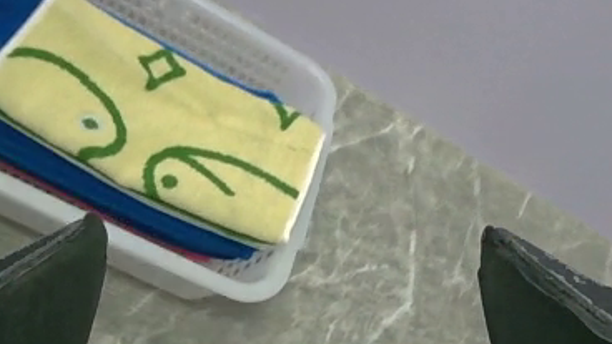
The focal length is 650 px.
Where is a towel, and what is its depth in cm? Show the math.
Position in the image: (180, 138)
Endpoints: (9, 42), (302, 199)
Size in pixels = √((302 − 9)² + (199 − 42)²) = 332 px
Physical size ≈ 23.6 cm
Distance from the camera = focal length × physical size / size in pixels = 650 × 23.6 / 332 = 46.2 cm
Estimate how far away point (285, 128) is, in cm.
53.0
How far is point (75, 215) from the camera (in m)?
0.41
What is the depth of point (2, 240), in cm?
49.0
